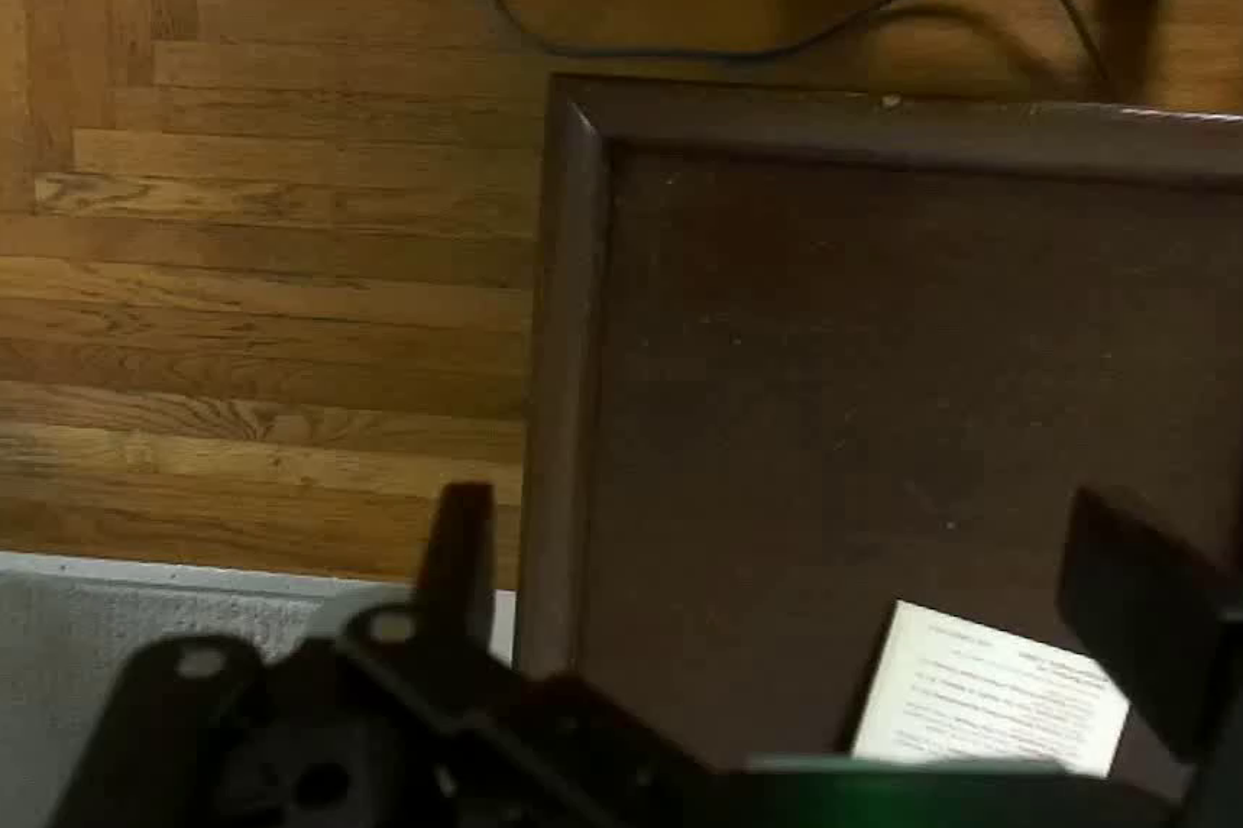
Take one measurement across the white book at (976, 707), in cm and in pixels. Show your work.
Actual size: about 12.4 cm
Edge pixels: (876, 677), (1114, 749)
Size in pixels = sqrt((1114 - 876)^2 + (749 - 677)^2) = 249 px
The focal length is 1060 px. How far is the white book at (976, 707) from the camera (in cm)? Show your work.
Depth = focal length * actual size / size in pixels = 1060 * 12.4 / 249 = 52.8 cm
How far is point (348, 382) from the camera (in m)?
1.30
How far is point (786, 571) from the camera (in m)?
0.56
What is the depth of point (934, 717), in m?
0.55
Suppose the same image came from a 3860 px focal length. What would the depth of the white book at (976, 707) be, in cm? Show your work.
Depth = focal length * actual size / size in pixels = 3860 * 12.4 / 249 = 192.2 cm
